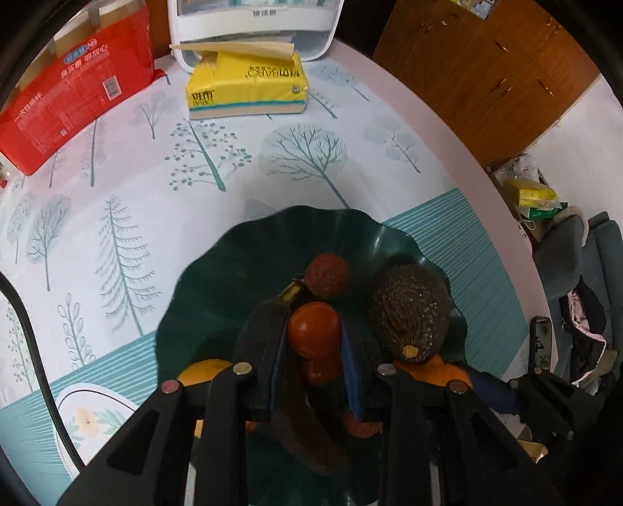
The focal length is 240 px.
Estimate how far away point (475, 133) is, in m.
1.09
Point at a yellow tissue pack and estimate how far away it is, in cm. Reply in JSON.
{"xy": [245, 88], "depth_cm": 19.1}
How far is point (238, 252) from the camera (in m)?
0.16
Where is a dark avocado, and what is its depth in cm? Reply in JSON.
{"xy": [409, 311], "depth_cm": 12.7}
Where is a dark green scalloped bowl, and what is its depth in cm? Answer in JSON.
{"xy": [218, 280], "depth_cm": 15.3}
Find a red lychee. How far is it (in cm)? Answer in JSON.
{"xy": [327, 274], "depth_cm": 15.7}
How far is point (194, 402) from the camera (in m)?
0.06
